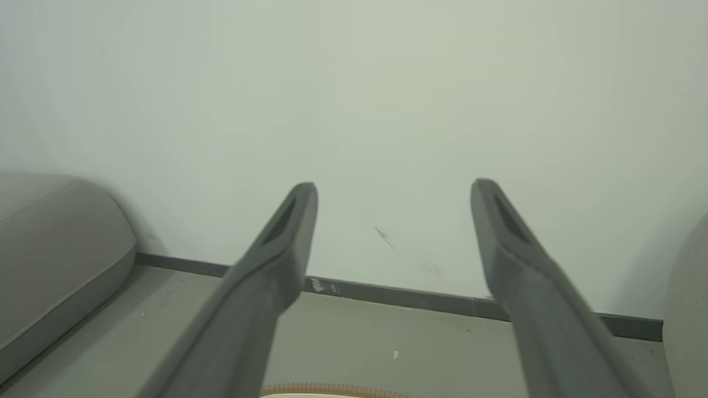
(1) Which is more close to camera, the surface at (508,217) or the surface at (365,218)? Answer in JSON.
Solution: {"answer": "surface at (508,217)"}
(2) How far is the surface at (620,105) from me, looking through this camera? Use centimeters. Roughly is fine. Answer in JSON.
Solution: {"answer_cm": 43}
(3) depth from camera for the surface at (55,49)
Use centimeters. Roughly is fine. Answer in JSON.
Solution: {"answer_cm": 81}
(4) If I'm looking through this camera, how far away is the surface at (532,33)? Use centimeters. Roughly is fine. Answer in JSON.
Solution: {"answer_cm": 43}
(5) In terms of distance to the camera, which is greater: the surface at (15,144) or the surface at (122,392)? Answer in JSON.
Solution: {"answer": "surface at (15,144)"}
